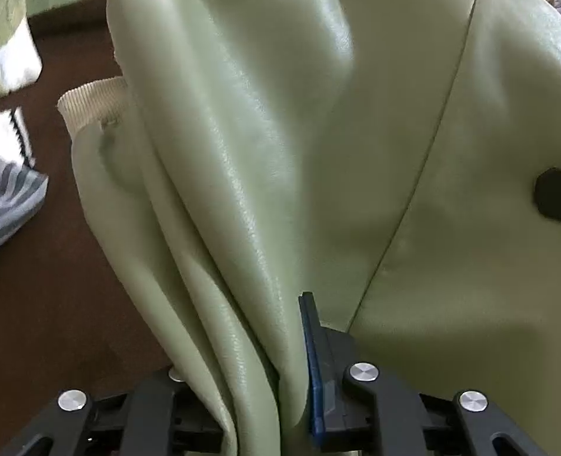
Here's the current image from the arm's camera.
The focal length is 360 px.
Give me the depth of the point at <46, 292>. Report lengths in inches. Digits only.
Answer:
10.3
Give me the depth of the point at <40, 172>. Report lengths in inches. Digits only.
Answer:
12.8
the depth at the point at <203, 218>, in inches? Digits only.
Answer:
3.2
